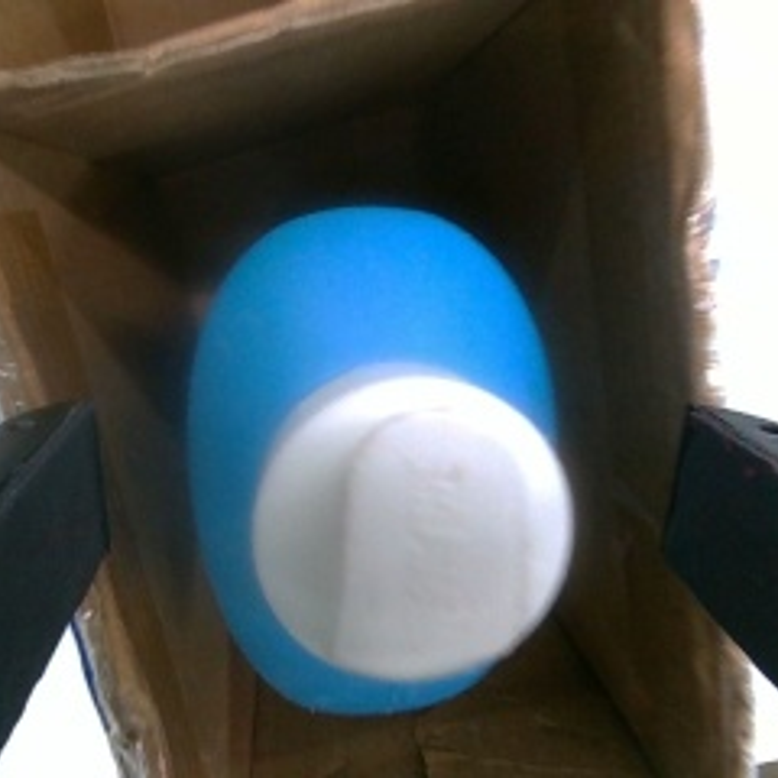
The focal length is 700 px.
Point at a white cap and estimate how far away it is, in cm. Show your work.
Pixel: (413, 517)
Opposite edges: (254, 526), (572, 526)
Apparent span = 572 − 254 = 318 px
Real span ≈ 3.3 cm
Distance = focal length × real span ÷ apparent span = 700 × 3.3 ÷ 318 = 7.3 cm
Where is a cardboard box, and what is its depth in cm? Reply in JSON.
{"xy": [549, 118], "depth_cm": 12.9}
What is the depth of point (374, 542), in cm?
7.3
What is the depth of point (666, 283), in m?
0.10
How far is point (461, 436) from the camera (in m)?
0.07
